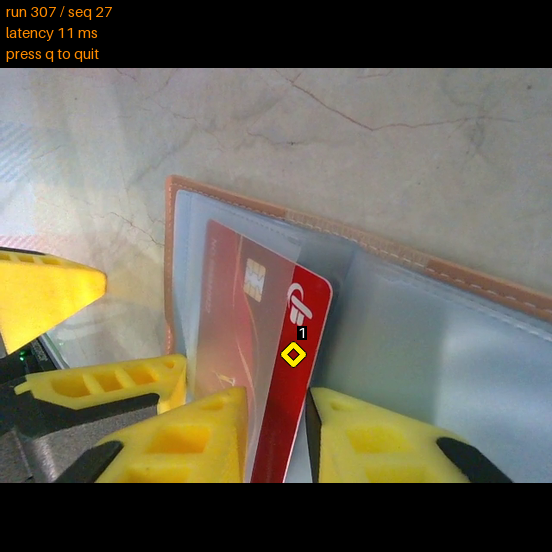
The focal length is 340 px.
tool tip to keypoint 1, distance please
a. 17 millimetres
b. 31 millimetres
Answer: a
